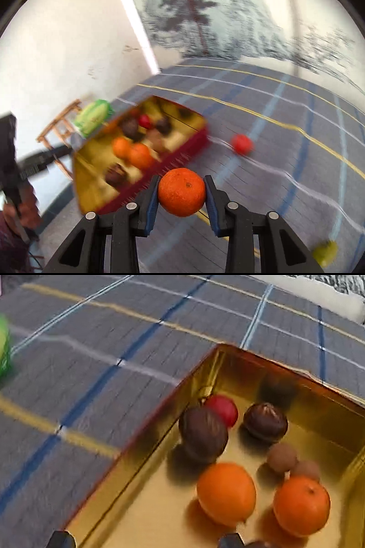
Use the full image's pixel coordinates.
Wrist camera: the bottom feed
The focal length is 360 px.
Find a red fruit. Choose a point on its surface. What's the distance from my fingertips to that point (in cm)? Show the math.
Where the fingertips would meet: at (143, 539), depth: about 13.1 cm
Red fruit: at (222, 408), depth: about 27.3 cm
Forward = object depth - fingertip depth = 27.3 - 13.1 = 14.2 cm
Right of the fingertips: about 6.1 cm
Down from the fingertips: about -6.4 cm
Distance = sqrt(forward^2 + right^2 + down^2) = sqrt(14.2^2 + 6.1^2 + (-6.4)^2) = 16.7 cm
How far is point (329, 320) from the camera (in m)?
0.545
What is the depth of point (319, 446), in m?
0.297
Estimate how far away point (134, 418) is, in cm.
28.9
